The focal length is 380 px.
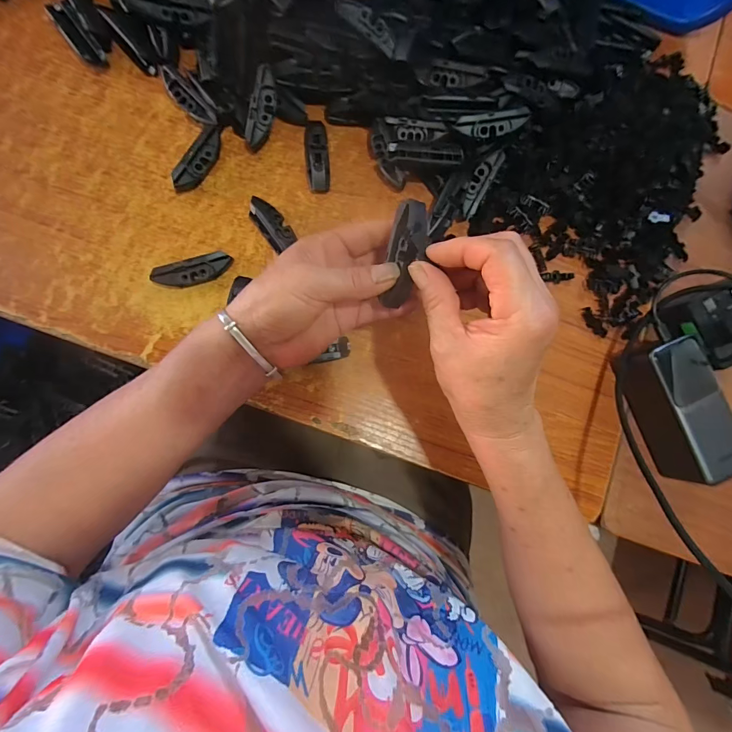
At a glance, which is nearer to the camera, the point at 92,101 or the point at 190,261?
the point at 190,261

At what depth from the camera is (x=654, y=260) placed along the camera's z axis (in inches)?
15.36

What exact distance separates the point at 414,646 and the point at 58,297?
39.8 cm

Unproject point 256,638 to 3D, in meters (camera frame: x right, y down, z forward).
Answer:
(-0.055, 0.137, 0.192)

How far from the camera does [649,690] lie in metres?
0.24

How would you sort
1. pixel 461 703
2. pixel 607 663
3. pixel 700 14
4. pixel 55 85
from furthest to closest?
pixel 700 14
pixel 55 85
pixel 607 663
pixel 461 703

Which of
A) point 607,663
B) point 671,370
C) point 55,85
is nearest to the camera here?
point 607,663

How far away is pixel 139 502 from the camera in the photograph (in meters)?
0.28

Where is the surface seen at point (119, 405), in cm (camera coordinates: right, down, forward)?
(-16.1, 2.6, 25.0)

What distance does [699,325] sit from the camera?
0.36 meters

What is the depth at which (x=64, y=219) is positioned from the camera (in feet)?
1.16

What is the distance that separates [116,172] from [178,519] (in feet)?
1.11

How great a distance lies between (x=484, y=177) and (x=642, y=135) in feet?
0.51

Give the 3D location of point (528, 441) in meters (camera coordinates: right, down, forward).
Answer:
(0.103, 0.048, 0.241)

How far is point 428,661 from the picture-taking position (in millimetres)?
216

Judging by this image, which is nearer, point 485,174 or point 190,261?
point 190,261

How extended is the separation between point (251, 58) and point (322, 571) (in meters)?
0.44

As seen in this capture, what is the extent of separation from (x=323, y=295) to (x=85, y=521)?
0.683 feet

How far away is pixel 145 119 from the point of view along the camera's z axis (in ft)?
1.23

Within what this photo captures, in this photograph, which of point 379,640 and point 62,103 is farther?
point 62,103

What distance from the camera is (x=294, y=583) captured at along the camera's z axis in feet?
0.76

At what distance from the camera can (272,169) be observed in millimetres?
382

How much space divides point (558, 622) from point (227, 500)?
0.30 metres
